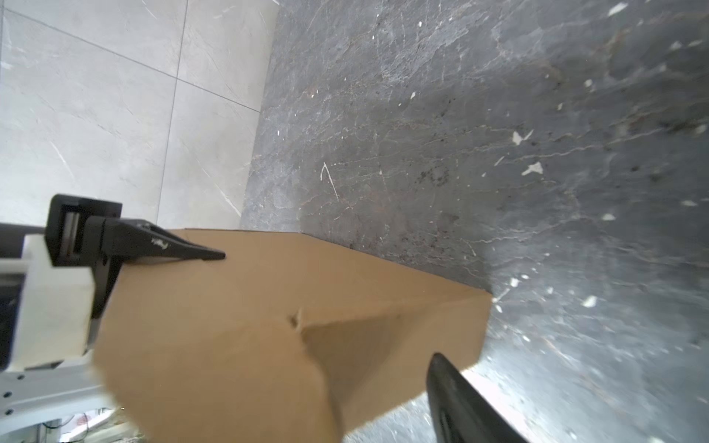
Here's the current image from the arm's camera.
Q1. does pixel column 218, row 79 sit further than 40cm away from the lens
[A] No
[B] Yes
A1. B

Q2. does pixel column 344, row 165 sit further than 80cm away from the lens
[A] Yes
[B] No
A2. B

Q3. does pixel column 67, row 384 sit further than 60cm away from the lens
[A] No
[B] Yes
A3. A

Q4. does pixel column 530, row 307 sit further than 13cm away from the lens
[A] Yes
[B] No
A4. A

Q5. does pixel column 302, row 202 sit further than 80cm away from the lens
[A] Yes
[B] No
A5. B

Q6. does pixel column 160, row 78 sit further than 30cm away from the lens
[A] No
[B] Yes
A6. B

